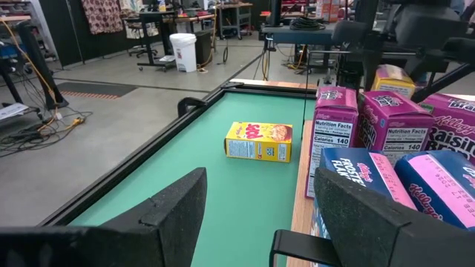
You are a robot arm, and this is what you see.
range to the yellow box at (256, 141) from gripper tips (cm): 32.2
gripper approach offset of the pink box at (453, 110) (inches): 5.6
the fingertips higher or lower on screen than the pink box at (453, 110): lower
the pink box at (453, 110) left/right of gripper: right
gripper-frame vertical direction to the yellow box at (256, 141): down
